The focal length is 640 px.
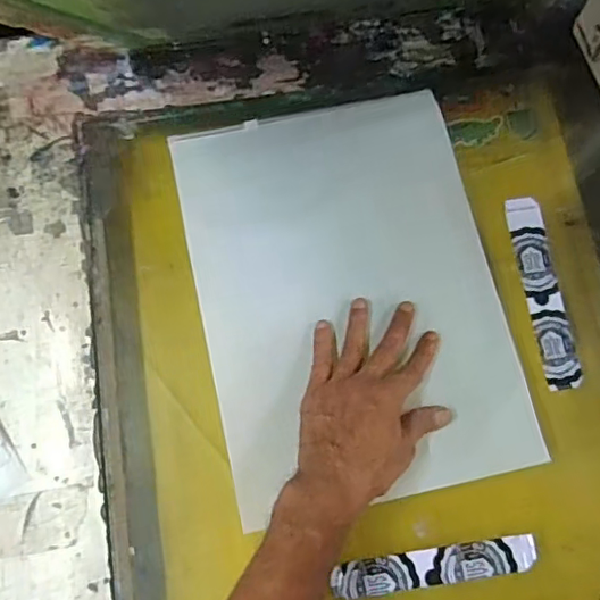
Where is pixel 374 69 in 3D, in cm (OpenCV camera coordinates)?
(7.0, -21.7, 61.1)

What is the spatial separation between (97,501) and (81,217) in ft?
0.799

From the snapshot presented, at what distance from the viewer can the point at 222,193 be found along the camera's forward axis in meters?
0.562

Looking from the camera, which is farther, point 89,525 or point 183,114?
point 183,114

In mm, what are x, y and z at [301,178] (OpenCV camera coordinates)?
(2, -107, 569)

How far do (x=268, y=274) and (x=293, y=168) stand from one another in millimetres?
97

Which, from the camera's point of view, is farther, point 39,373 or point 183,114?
point 183,114

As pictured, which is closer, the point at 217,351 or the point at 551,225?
the point at 217,351

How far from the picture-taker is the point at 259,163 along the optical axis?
22.35 inches

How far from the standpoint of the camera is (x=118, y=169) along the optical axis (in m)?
0.585

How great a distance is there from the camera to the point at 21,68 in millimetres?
607

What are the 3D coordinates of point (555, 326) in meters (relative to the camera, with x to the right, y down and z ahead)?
(0.216, 0.023, 0.543)

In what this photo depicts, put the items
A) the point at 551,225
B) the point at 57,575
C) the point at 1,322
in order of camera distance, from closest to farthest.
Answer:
the point at 57,575, the point at 1,322, the point at 551,225

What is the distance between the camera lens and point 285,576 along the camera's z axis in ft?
1.302

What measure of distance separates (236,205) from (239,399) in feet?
0.551

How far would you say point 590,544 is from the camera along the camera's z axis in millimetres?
545

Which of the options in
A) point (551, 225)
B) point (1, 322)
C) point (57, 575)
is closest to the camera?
point (57, 575)

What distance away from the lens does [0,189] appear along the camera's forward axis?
1.892 feet

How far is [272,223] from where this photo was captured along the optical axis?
1.848 feet

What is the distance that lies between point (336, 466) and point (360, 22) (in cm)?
41.9

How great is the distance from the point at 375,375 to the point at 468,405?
8.8 cm

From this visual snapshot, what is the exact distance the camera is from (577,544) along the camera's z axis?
1.790ft

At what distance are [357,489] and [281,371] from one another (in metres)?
0.126
